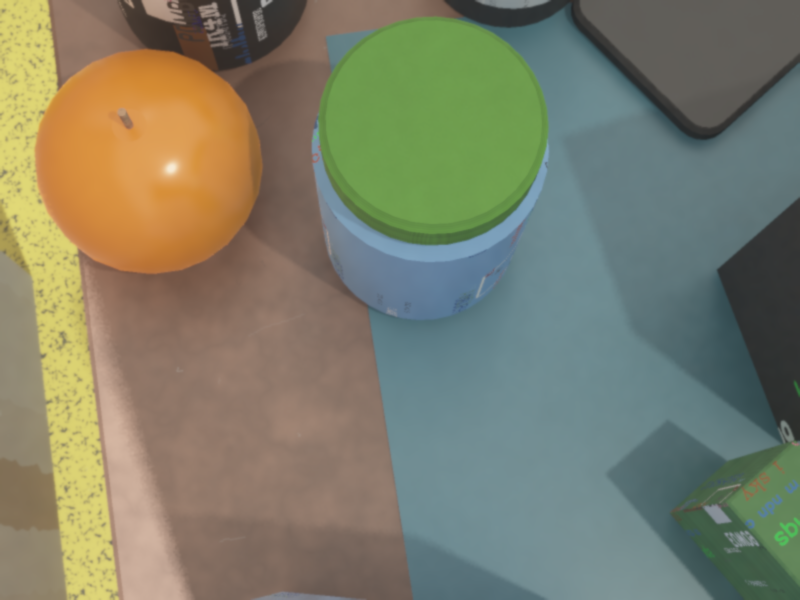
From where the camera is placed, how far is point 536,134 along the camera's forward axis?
11.79 inches

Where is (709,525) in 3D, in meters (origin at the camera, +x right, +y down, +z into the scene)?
(0.091, 0.067, 0.347)

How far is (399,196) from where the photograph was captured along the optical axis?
11.61 inches

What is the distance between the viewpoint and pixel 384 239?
0.311m

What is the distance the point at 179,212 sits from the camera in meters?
0.343

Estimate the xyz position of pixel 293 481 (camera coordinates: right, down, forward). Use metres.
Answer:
(-0.034, 0.059, 0.380)

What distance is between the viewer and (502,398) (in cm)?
38.6

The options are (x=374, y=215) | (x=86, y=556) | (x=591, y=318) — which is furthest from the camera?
(x=86, y=556)

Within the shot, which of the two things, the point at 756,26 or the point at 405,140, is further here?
the point at 756,26

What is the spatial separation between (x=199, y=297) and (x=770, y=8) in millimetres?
222

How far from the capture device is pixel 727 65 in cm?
40.5

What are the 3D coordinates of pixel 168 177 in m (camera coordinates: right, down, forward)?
(-0.067, -0.035, 0.338)

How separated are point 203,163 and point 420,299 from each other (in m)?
0.076

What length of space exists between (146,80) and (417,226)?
0.103m

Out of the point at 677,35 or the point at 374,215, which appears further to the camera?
the point at 677,35

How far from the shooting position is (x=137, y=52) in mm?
355

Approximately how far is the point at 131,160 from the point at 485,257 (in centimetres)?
10.5

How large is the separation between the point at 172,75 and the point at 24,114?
77.0cm

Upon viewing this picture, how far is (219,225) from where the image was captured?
1.163ft

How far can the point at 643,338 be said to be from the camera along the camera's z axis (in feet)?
1.284

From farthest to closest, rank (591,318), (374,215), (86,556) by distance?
(86,556) > (591,318) > (374,215)

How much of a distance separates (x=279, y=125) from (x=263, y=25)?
3.7 centimetres
